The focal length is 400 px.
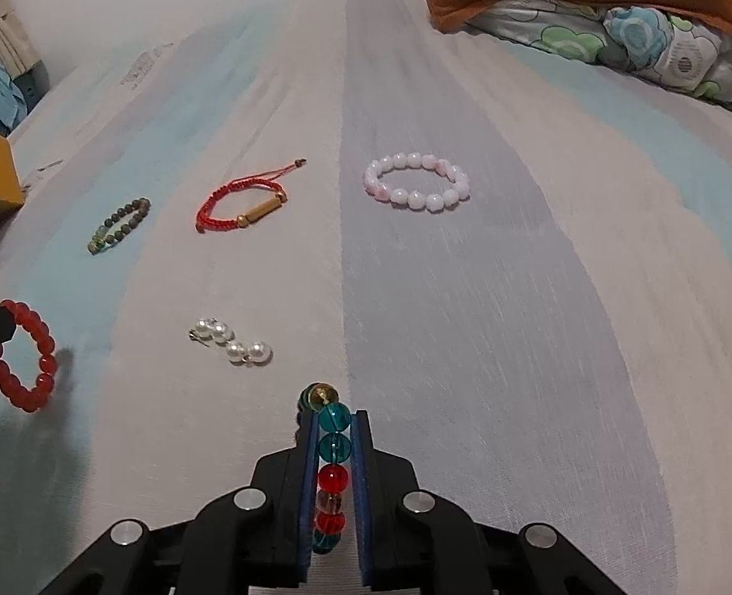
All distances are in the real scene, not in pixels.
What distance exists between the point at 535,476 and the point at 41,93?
1.68 metres

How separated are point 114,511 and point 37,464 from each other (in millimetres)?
76

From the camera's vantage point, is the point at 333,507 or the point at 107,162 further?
the point at 107,162

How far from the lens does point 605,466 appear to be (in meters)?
0.14

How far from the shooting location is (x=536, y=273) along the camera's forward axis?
220 mm

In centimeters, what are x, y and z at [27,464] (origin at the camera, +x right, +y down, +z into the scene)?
(-20.8, 10.0, 16.1)

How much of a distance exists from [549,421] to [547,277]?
0.296 feet

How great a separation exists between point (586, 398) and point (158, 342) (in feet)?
0.78

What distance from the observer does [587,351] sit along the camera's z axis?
0.18 metres

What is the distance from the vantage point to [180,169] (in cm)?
35.4

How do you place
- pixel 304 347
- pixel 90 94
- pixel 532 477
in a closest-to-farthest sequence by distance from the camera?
pixel 532 477 < pixel 304 347 < pixel 90 94

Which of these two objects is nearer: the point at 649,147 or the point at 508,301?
the point at 508,301

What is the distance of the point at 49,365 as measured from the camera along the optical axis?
18.4 cm

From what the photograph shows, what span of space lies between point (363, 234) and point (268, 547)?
0.689ft

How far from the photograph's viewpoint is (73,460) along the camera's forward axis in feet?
0.54

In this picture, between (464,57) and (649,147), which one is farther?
(464,57)

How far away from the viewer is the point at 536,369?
181 millimetres

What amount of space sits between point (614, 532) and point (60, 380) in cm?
32.4

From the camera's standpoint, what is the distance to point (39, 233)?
0.33m

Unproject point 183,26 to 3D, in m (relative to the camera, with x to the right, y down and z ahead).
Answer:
(-0.533, -0.849, 0.908)

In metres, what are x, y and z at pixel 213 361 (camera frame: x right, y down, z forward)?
(-0.082, 0.034, 0.199)

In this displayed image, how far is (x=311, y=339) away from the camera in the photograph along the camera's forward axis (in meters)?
0.20

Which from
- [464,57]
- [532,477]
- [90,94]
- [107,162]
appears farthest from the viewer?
[90,94]
